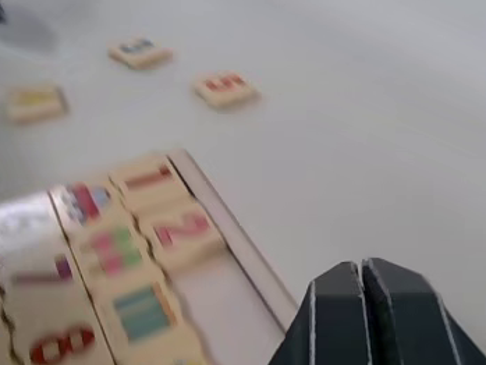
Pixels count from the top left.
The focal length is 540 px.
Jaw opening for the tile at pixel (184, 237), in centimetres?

2.7 centimetres

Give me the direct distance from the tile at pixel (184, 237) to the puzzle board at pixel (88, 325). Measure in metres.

0.052 metres

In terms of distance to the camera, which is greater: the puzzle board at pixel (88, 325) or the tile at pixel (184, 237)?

the tile

